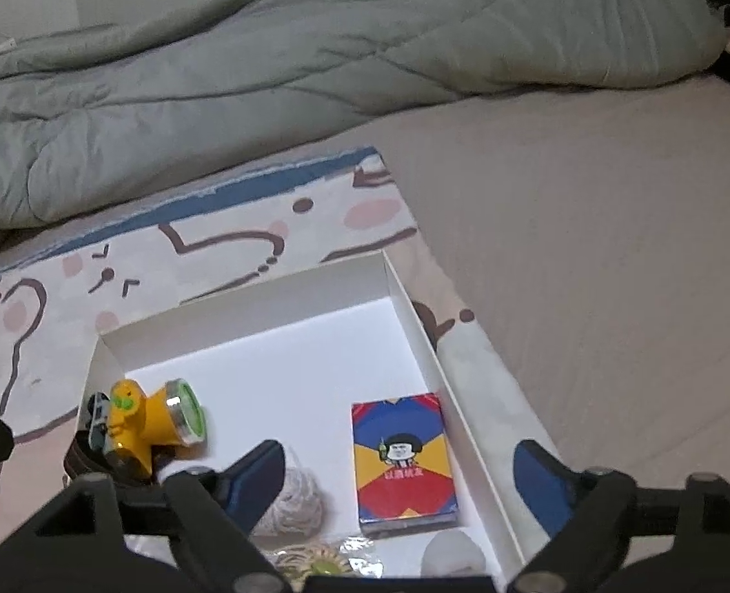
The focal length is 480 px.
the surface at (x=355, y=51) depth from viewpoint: 0.69 meters
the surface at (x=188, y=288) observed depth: 0.48 meters
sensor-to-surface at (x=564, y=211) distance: 0.50 meters
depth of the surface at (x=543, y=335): 0.38 meters
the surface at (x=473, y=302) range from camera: 0.43 meters
